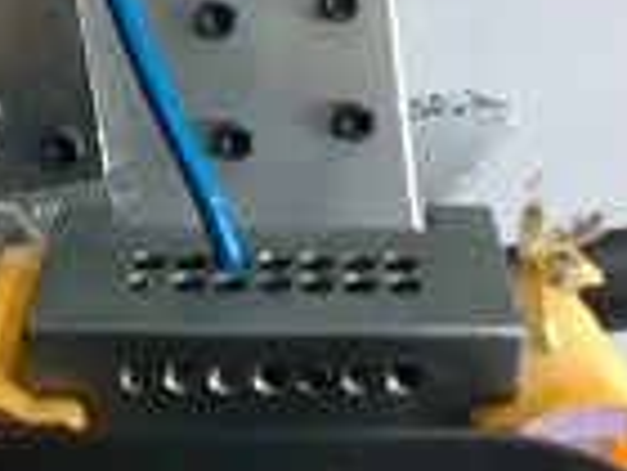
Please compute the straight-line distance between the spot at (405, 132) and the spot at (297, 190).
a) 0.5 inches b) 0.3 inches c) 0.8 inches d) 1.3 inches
d) 1.3 inches

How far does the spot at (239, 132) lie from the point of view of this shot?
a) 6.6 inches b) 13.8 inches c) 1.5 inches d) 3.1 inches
b) 13.8 inches

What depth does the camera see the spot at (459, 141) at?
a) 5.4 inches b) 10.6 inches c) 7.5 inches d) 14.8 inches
d) 14.8 inches

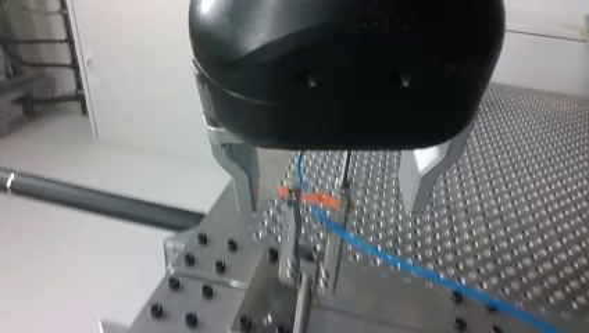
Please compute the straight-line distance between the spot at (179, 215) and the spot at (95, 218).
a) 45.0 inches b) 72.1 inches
a) 45.0 inches

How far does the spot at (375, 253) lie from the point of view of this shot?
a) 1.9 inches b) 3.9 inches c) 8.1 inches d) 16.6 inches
d) 16.6 inches

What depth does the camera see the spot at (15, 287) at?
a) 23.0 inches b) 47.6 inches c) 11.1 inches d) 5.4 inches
b) 47.6 inches

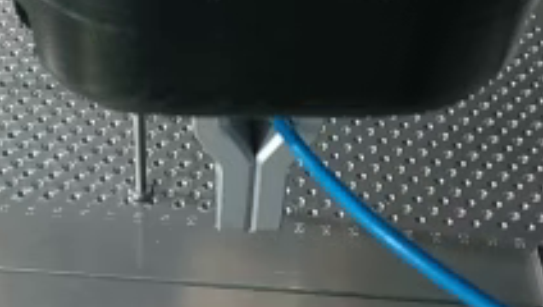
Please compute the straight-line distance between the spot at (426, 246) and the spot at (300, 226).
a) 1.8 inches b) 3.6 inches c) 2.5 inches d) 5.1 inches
b) 3.6 inches

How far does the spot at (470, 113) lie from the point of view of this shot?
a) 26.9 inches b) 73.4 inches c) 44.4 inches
a) 26.9 inches

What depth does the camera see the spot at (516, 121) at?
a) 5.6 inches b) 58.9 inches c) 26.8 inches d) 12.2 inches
c) 26.8 inches

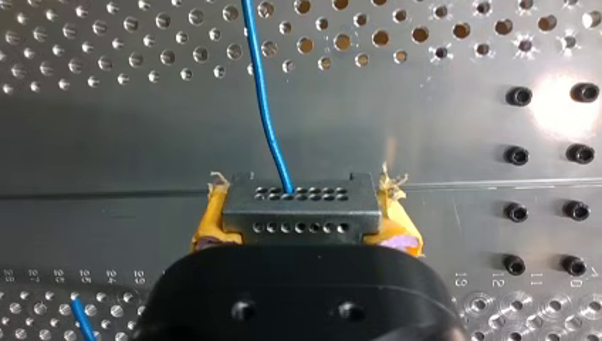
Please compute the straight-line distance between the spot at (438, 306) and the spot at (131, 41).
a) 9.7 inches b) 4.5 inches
a) 9.7 inches

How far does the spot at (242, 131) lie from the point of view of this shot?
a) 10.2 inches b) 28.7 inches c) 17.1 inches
a) 10.2 inches

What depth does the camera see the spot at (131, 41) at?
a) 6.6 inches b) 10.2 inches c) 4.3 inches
b) 10.2 inches

